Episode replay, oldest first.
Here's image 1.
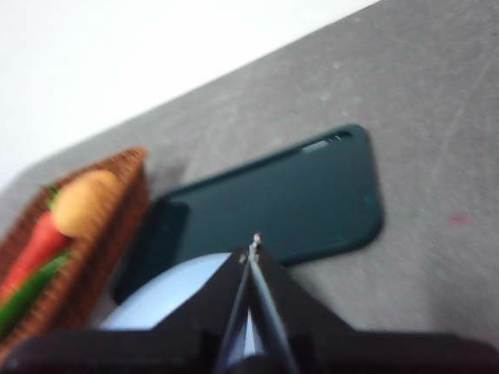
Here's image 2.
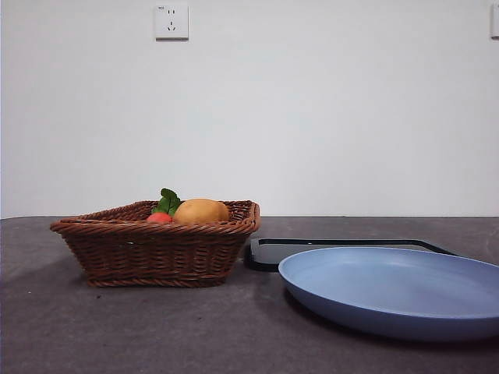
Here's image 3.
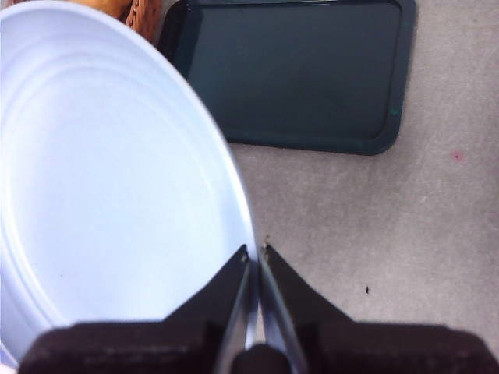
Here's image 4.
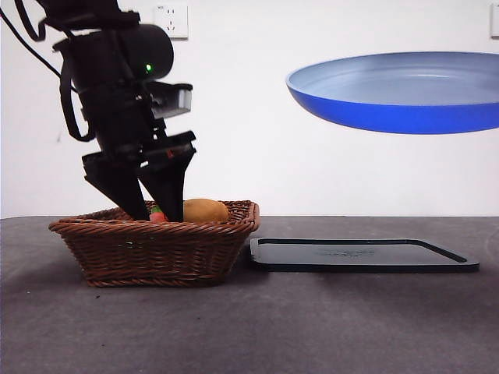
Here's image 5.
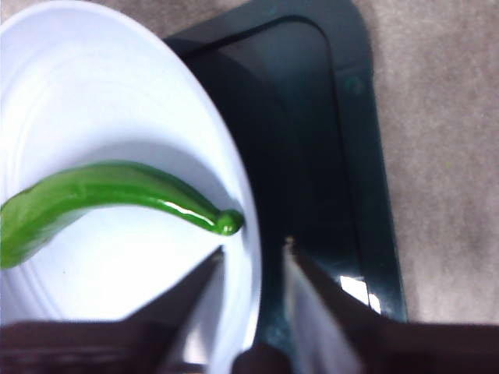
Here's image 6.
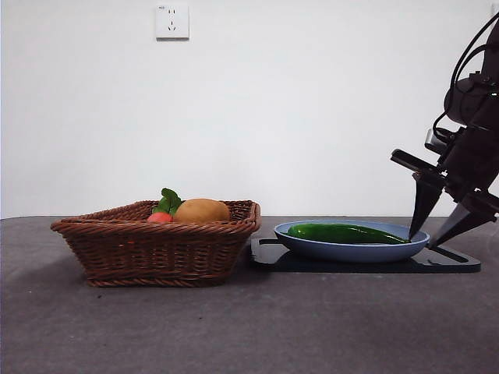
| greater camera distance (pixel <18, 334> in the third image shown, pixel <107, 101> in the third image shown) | pixel <18, 334> in the third image shown |
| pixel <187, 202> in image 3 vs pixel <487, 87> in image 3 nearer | pixel <187, 202> in image 3 |
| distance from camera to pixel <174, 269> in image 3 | 6.6 in |
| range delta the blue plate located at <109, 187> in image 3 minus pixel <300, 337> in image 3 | 4.1 in |
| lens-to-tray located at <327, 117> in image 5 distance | 5.1 in |
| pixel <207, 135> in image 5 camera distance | 5.5 in |
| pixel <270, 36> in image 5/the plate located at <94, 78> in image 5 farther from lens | the plate located at <94, 78> in image 5 |
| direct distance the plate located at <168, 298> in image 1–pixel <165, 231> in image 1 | 4.7 in |
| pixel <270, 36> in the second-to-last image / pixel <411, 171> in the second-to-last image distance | 2.8 in |
